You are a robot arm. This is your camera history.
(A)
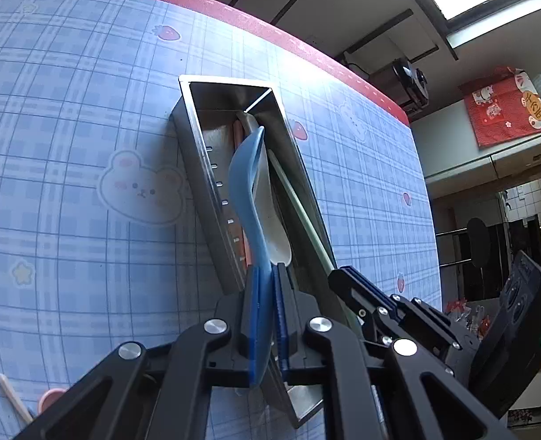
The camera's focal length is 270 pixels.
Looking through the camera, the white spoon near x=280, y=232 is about 9.1 inches away.
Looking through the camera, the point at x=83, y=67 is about 6.4 inches away.
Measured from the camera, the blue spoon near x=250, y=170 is 5.4 inches away.
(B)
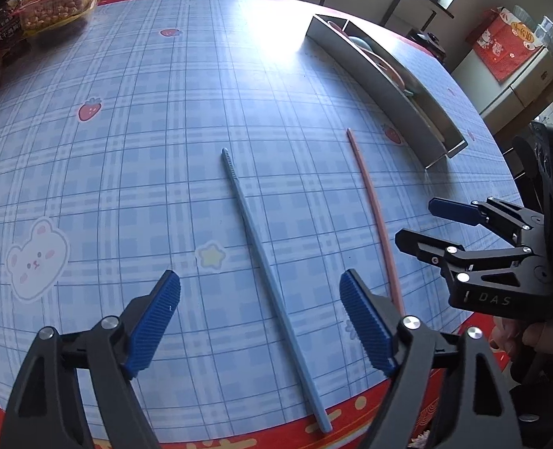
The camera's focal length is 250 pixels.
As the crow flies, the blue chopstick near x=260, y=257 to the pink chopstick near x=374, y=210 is 4.4 inches.
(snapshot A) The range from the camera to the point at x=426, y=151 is 63.3 inches.
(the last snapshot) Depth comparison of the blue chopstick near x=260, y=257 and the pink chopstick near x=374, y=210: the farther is the pink chopstick.
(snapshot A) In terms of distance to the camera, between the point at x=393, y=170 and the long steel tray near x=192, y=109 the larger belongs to the point at x=393, y=170.
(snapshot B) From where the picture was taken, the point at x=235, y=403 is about 4.9 inches away.
